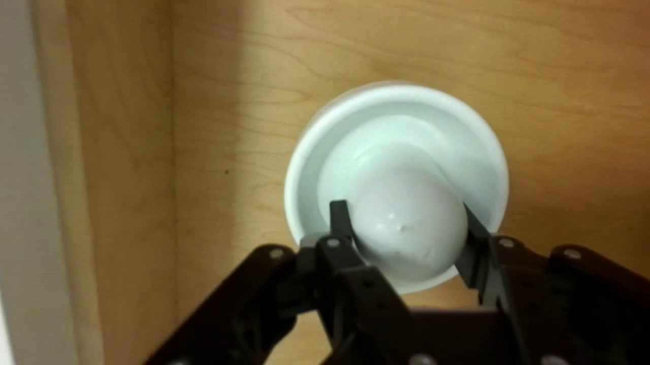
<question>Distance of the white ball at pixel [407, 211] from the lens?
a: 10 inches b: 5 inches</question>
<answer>b</answer>
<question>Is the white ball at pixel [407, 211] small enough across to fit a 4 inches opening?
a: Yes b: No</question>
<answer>a</answer>
